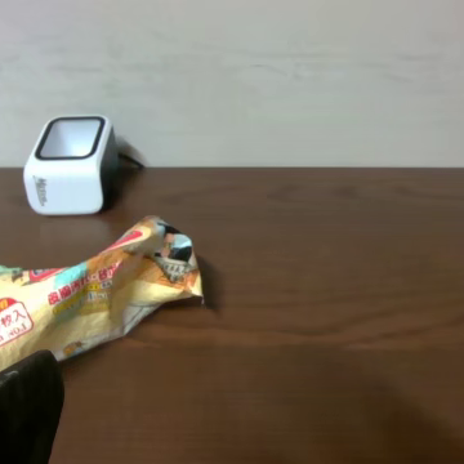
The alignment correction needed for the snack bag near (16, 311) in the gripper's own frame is 15 cm left and 8 cm down.
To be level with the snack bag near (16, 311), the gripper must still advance 14 cm.
